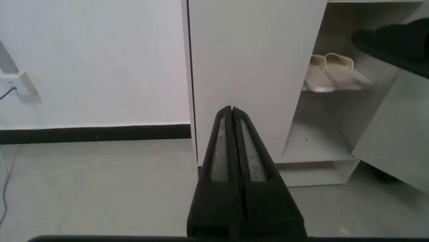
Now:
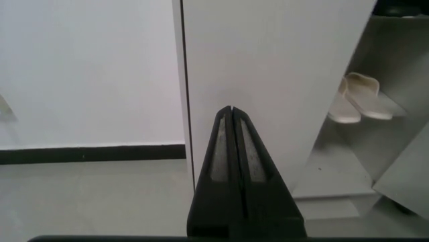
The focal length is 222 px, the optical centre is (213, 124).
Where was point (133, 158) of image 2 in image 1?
[142, 137]
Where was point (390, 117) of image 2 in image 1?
[360, 88]
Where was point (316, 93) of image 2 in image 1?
[293, 63]
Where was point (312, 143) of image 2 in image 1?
[294, 107]
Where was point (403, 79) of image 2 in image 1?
[372, 58]
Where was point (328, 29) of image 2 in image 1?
[298, 9]
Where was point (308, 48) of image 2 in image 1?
[284, 25]
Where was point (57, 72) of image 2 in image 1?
[79, 57]
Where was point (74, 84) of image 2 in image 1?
[92, 68]
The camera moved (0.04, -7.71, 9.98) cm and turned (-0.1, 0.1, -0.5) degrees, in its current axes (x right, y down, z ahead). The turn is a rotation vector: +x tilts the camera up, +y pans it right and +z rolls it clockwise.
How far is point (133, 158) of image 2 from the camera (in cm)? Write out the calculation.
Same point in image 1: (142, 137)
Lens distortion: small
Without the rotation = (142, 137) rotated by (0.1, -0.1, 0.5) degrees = (141, 136)
Disparity in y = 136 - 158 = -22 px
Pixels from centre = 136 - 124 = 12 px
Depth = (focal length * move down - pixels from centre * move ahead) / disparity = (222 * (-7.71) - 12 * 9.98) / (-22) = (-1711.62 - 119.76) / (-22) = -1831.38 / (-22) = 83.2 cm
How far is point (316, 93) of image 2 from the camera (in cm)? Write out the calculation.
Same point in image 1: (293, 63)
Lens distortion: small
Without the rotation = (293, 63) rotated by (0.1, -0.1, 0.5) degrees = (293, 63)
Disparity in y = 63 - 93 = -30 px
Pixels from centre = 63 - 124 = -61 px
Depth = (focal length * move down - pixels from centre * move ahead) / disparity = (222 * (-7.71) - (-61) * 9.98) / (-30) = (-1711.62 - (-608.78)) / (-30) = -1102.84 / (-30) = 36.8 cm
